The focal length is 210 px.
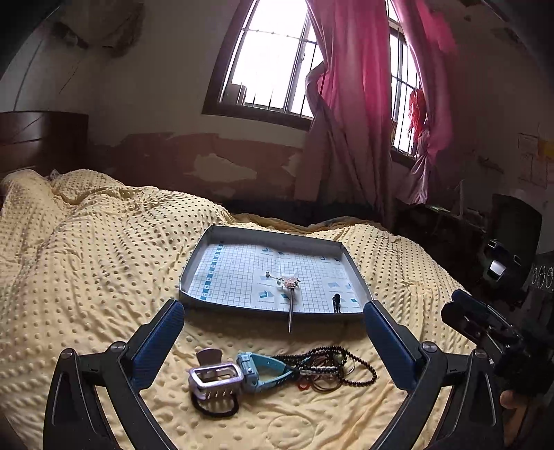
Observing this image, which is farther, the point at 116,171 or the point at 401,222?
the point at 401,222

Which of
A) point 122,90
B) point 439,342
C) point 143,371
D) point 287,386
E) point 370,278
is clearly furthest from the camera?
point 122,90

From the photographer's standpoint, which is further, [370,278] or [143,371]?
[370,278]

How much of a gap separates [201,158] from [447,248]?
5.335 ft

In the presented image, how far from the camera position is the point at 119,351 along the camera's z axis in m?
0.06

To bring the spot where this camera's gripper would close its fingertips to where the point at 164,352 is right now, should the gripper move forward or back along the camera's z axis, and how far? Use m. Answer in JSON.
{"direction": "back", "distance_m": 0.049}

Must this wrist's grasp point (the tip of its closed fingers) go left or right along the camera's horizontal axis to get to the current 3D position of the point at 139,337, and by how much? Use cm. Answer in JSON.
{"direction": "left", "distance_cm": 5.7}

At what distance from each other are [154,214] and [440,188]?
1.81 m

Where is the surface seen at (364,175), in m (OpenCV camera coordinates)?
(0.539, -0.391, 1.140)

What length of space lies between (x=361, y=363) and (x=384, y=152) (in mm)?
1170

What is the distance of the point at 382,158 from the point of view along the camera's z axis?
106.3 cm

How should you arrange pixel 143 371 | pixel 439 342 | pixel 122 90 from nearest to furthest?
pixel 143 371
pixel 439 342
pixel 122 90

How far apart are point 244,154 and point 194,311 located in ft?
3.42

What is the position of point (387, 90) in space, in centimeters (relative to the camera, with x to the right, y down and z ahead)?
(68.0, -89.6, 89.6)

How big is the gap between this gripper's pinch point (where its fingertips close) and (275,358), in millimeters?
178

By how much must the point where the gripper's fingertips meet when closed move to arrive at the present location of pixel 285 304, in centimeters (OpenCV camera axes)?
(2.2, 8.0, 24.4)

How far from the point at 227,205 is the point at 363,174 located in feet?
2.75

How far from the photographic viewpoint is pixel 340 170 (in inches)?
46.52

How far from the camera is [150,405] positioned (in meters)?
0.14

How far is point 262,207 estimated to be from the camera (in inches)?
50.22

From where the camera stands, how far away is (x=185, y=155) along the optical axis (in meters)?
1.11

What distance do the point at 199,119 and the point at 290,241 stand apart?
0.99 m

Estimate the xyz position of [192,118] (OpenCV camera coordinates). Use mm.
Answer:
(-476, -718, 1034)

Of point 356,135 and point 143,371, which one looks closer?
point 143,371

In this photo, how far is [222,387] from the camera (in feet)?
0.62

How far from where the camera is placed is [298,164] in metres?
1.20

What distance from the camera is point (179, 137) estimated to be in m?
1.07
